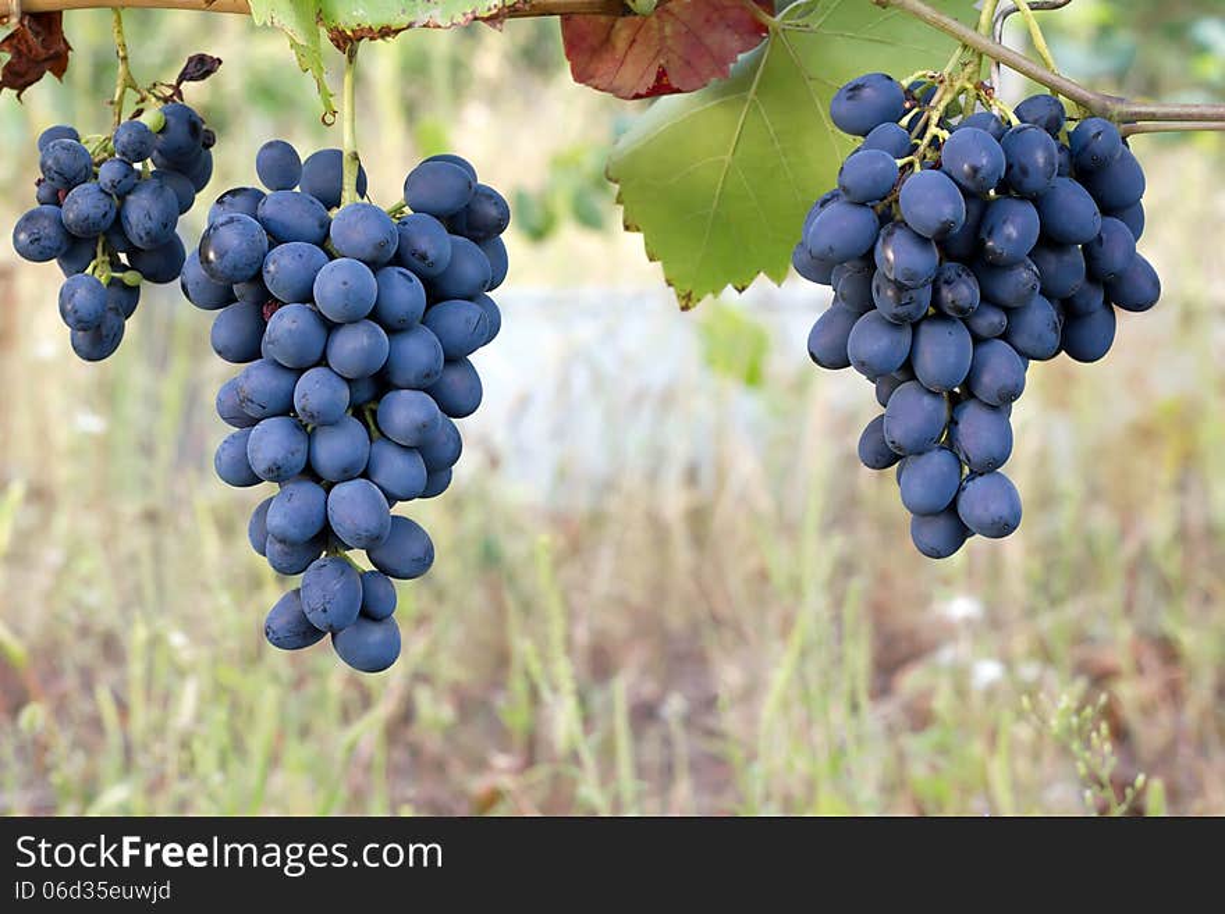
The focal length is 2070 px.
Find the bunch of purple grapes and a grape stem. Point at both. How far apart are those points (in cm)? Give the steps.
Bunch of purple grapes: at (345, 374), depth ≈ 69.5 cm
Grape stem: at (350, 128), depth ≈ 71.0 cm
Difference across the image ≈ 8.5 cm
Depth difference = 71.0 − 69.5 = 1.5 cm
Total distance = √(difference across the image² + depth difference²) = √(8.5² + 1.5²) = 8.6 cm
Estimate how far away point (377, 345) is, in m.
0.694
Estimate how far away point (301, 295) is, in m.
0.701
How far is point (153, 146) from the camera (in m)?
0.796
